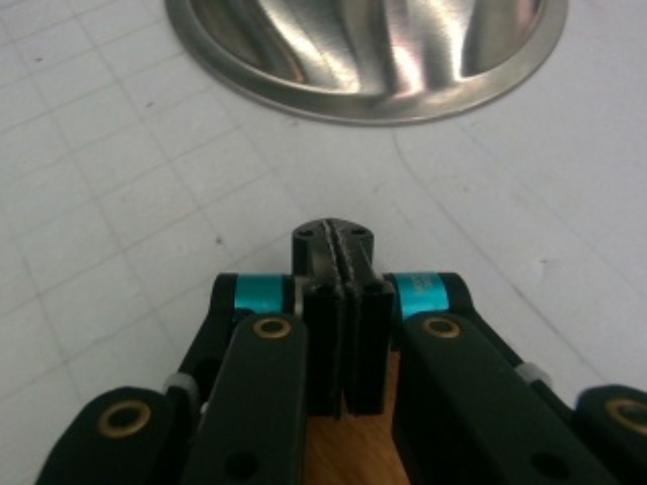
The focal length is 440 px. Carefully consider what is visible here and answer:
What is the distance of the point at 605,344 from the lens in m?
0.111

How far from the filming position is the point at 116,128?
13.2 cm

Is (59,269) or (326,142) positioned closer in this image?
(59,269)

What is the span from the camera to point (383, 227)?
0.122 metres

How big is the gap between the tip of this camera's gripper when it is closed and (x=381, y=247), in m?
0.018

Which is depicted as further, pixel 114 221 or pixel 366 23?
pixel 366 23

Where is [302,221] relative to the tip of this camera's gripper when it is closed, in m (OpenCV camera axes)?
(-0.004, -0.012, 0.008)

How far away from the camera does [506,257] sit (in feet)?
0.394

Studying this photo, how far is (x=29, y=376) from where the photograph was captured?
0.322 ft

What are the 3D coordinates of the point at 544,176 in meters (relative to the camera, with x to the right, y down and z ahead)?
(0.063, -0.019, 0.132)

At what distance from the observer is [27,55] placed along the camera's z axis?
0.471ft

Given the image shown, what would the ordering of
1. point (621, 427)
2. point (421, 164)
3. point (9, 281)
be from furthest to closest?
point (421, 164), point (9, 281), point (621, 427)

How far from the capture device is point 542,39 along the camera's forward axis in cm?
15.3

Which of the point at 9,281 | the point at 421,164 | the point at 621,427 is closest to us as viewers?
the point at 621,427

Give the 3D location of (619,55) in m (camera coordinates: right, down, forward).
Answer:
(0.099, -0.063, 0.156)

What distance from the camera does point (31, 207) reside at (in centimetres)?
11.8

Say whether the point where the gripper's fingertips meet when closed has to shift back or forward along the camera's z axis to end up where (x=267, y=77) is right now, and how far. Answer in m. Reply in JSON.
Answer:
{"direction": "forward", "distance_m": 0.026}

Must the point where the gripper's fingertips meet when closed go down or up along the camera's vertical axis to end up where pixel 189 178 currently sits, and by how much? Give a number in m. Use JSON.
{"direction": "up", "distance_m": 0.025}

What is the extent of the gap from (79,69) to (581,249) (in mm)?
164

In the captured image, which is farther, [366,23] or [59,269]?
[366,23]

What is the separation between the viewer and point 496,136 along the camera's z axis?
13.8 centimetres

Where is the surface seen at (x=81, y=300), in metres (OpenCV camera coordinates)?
(-0.062, 0.015, 0.107)

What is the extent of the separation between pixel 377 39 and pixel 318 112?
35mm

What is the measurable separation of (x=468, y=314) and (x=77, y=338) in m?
0.089

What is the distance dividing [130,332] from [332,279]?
0.060m

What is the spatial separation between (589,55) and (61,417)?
7.51 inches

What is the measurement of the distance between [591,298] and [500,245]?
25 mm
